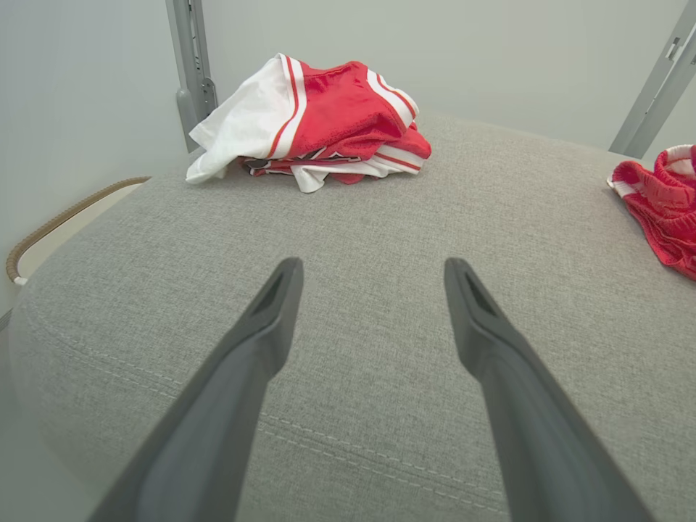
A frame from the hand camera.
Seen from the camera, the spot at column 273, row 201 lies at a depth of 29.3 centimeters.
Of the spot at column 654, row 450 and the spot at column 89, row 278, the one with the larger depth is the spot at column 89, row 278.
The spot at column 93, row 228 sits 28.2 centimeters from the camera.
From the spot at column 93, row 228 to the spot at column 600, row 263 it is 39.5 centimeters.
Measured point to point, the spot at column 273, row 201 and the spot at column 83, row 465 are 23.0 centimeters apart.
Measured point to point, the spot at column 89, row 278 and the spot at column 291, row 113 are 19.5 centimeters apart.
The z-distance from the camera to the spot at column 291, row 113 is 29.8 centimeters.
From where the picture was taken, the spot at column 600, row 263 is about 26.0 centimeters away.
